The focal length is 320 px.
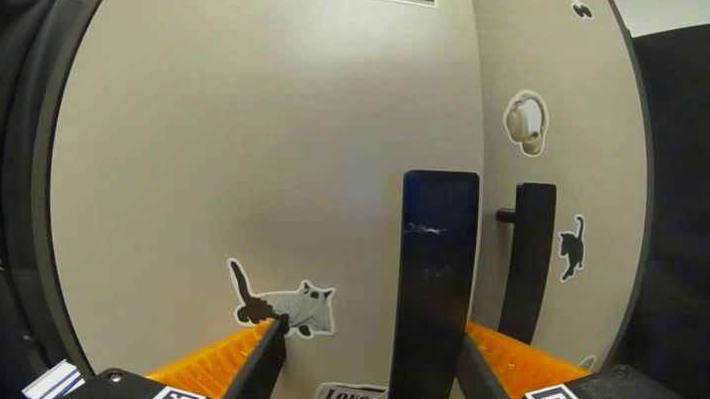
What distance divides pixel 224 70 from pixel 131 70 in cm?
5.8

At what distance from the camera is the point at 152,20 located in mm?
125

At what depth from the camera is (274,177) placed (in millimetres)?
136

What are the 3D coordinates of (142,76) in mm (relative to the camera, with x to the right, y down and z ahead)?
(-111, -71, 127)

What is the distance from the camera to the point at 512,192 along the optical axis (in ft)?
0.587

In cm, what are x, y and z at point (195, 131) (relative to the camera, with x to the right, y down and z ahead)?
(-7.4, -3.5, 13.2)

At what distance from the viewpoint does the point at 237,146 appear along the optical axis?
0.134 m

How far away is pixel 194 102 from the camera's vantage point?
0.429 feet

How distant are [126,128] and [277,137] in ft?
0.271

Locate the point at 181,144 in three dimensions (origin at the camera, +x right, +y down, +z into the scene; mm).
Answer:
(-81, -28, 131)

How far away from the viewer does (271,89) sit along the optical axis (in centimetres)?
13.4

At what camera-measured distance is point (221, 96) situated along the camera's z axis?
132 millimetres

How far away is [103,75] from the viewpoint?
123 mm

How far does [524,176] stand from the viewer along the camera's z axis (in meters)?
0.181
